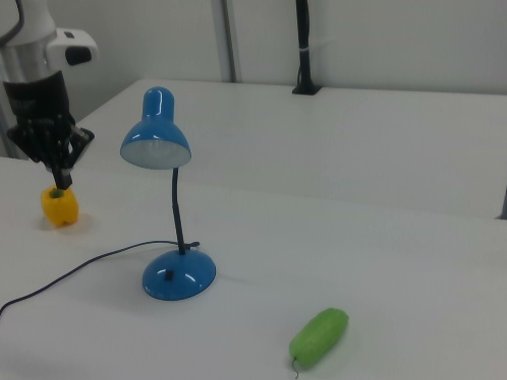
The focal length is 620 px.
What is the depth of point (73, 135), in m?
0.834
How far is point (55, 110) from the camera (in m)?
0.803
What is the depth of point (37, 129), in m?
0.838
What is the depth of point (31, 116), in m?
0.795
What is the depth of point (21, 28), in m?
0.723
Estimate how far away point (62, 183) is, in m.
0.889
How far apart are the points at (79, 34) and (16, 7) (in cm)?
12.5
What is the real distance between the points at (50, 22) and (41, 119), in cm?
12.2
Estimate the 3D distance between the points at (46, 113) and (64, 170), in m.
0.105
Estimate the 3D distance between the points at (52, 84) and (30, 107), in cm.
4.0
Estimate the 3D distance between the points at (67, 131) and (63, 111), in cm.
2.8
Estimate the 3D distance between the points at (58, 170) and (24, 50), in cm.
19.1
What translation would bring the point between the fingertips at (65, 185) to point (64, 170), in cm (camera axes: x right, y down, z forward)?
0.6, -2.0, -2.9
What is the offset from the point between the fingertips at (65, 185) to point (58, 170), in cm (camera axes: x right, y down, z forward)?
-0.2, -2.0, -3.1
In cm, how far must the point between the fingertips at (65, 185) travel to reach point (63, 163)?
4.8
